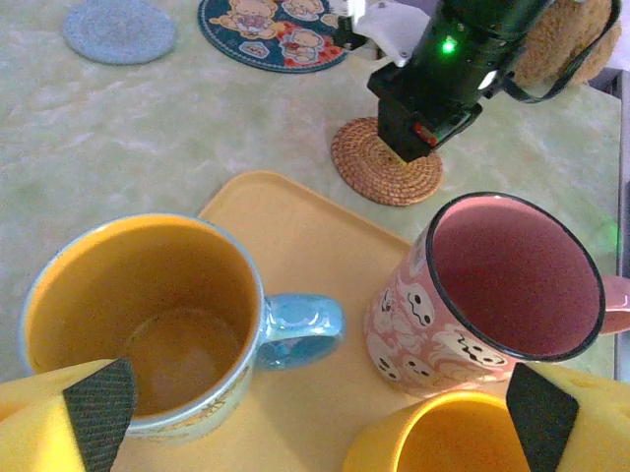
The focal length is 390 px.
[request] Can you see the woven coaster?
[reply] Yes
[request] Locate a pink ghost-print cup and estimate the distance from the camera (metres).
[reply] [492, 285], 0.230 m
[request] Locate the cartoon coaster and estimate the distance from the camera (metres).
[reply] [281, 29], 0.441 m
